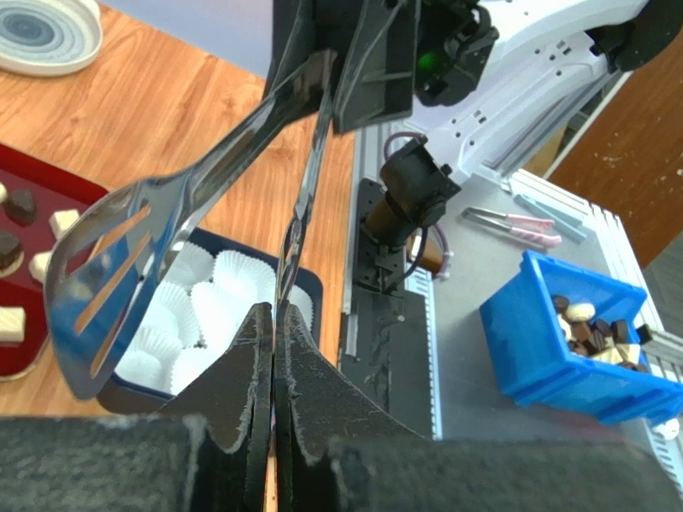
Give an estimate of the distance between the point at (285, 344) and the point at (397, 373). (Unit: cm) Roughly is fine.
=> about 54 centimeters
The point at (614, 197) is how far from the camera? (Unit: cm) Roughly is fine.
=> about 256 centimeters
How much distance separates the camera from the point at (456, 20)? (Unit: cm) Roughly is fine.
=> about 42 centimeters
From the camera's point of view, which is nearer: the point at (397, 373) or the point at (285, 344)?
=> the point at (285, 344)
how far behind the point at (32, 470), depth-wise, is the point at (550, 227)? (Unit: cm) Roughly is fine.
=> about 96 centimeters
